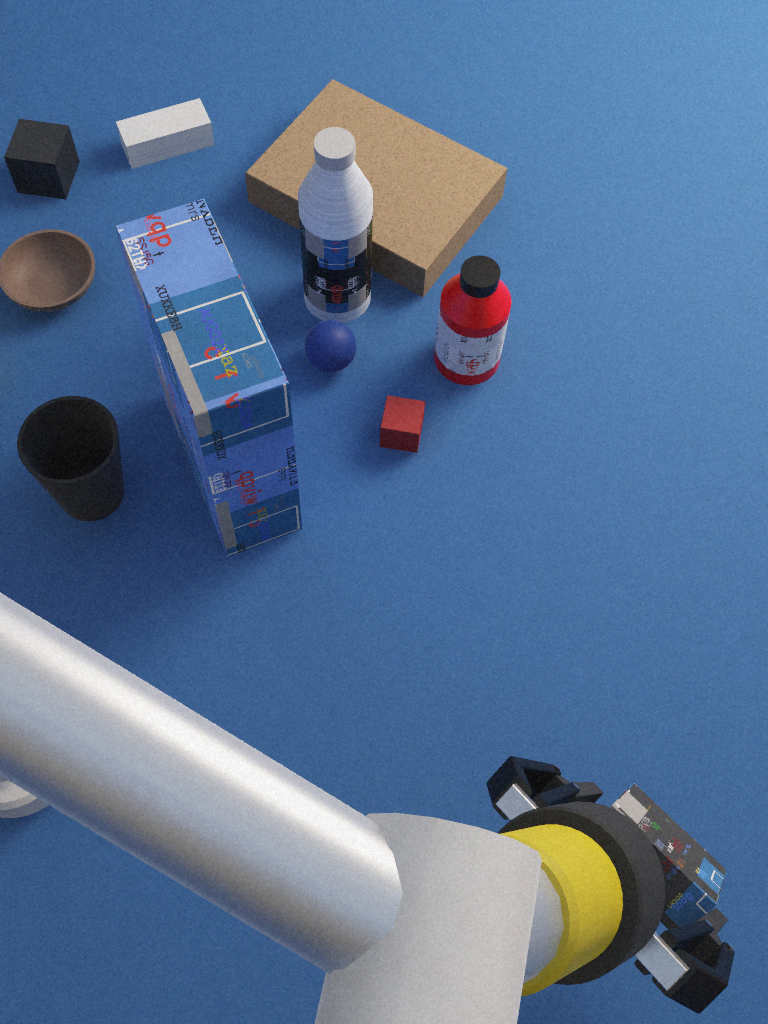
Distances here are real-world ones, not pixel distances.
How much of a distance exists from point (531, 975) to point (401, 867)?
3.73 inches

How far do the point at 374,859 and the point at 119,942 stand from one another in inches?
17.87

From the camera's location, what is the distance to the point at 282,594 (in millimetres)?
880

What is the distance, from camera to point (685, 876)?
0.645m

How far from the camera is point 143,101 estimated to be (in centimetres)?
109.3

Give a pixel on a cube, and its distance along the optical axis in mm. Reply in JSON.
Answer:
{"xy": [42, 158], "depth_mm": 1001}

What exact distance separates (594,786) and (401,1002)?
348 millimetres

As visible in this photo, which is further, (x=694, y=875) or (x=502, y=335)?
(x=502, y=335)

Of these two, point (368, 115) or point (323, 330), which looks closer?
point (323, 330)

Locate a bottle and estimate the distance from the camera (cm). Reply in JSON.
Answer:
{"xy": [472, 322], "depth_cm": 89.0}

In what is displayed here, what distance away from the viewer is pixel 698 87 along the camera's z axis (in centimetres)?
111.8

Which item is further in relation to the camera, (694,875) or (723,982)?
(694,875)

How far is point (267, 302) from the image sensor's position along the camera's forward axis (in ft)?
3.269

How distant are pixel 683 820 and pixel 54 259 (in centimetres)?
68.6

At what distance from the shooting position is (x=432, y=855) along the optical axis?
1.263ft

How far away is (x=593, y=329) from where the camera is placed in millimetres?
992

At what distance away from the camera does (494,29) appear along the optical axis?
3.757 feet

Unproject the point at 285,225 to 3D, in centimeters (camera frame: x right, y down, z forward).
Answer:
(-8.8, -25.5, 103.3)

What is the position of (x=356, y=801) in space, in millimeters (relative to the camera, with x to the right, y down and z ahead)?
(-19, 203, 814)
